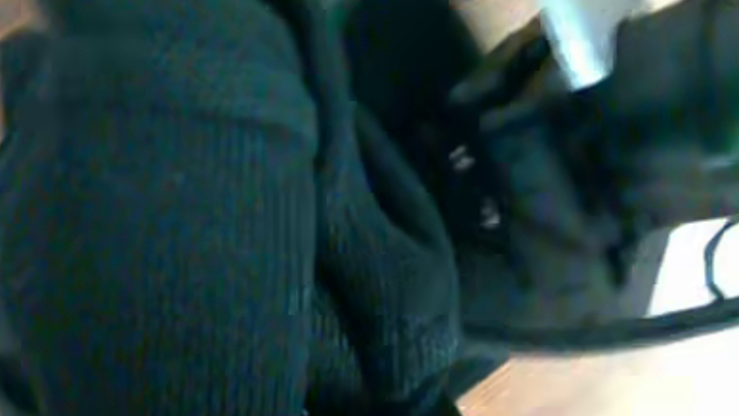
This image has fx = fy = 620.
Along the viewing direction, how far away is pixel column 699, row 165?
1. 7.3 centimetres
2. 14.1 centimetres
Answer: 2
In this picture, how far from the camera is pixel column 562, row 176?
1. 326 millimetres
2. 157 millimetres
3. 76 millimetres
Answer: 2
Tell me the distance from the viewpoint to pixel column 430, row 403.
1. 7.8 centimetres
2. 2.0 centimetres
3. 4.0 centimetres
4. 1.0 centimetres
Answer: 1
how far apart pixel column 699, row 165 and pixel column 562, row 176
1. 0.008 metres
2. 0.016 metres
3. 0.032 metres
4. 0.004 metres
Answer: 3
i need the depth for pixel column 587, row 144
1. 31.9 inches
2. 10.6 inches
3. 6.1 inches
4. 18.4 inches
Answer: 3
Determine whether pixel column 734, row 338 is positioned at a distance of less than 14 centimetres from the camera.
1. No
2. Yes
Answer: 1
